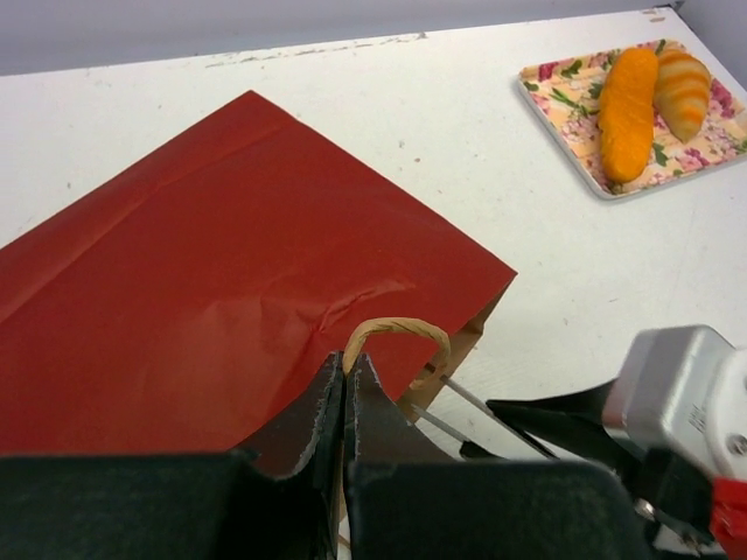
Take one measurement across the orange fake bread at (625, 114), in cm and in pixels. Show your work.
Actual size ≈ 6.5 cm
Edges: (599, 113), (653, 117)
Apparent size = √((653 - 599)² + (117 - 113)²) = 54 px
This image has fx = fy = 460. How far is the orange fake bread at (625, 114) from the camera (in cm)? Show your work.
Distance from the camera = focal length · actual size / apparent size = 460 · 6.5 / 54 = 55.4 cm
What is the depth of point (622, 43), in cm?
66.2
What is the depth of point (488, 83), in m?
0.581
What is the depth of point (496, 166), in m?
0.520
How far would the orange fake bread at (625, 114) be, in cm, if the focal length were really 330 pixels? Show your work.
Distance from the camera = focal length · actual size / apparent size = 330 · 6.5 / 54 = 39.7 cm
